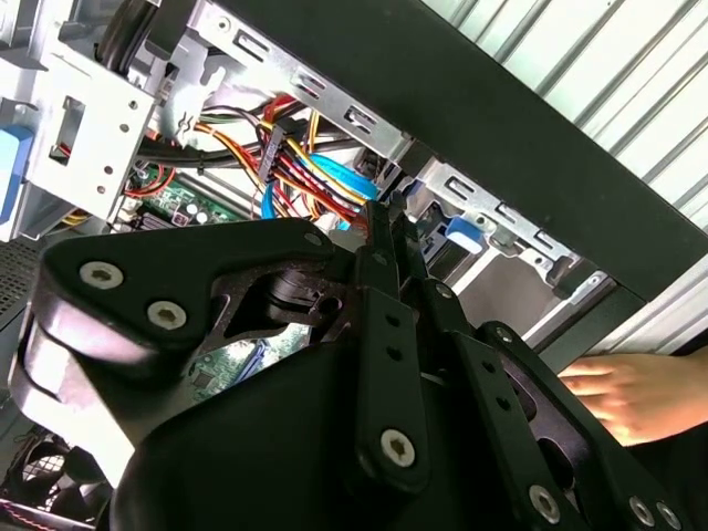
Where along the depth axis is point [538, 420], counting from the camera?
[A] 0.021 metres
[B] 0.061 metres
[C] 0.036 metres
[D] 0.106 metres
D
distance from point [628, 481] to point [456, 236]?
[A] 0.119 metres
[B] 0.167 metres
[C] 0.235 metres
A
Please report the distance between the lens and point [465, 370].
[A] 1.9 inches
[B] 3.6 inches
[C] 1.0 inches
B
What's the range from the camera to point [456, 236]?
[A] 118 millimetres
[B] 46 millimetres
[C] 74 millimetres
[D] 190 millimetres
D
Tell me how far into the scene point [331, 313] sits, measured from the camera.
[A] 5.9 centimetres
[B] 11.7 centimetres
B
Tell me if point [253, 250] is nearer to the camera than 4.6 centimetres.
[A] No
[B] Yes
A
